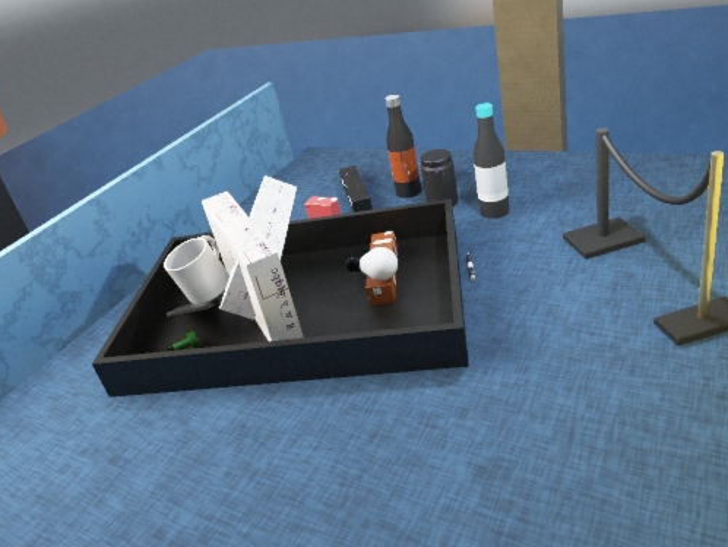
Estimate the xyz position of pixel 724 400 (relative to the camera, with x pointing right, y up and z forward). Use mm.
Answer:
(456, -160, 840)

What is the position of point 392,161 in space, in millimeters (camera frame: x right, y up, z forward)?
(64, 251, 1428)

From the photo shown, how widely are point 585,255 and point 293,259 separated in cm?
56.9

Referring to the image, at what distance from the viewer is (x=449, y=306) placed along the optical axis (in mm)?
1099

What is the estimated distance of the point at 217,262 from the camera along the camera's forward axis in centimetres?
117.0

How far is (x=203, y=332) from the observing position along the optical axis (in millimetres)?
1173

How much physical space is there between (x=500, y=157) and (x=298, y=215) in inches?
19.57

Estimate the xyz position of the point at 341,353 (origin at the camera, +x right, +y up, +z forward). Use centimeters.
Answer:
(-3.5, -12.1, 97.9)

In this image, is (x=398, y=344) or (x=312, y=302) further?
(x=312, y=302)

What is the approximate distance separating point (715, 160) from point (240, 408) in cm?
74.2

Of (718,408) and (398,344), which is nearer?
(718,408)

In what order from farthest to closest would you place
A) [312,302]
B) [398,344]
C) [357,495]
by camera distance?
[312,302]
[398,344]
[357,495]

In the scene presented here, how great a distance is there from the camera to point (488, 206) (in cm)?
130.3

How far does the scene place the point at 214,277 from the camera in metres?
1.16

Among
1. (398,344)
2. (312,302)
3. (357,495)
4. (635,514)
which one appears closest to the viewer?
(635,514)

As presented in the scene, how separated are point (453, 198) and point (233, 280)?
53.6cm

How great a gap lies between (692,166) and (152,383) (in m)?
1.14

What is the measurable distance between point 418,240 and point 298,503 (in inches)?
24.49

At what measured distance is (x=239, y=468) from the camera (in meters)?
0.89

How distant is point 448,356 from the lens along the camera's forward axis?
966 mm

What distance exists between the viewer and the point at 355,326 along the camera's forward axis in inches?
43.37

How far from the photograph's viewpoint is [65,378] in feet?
3.75
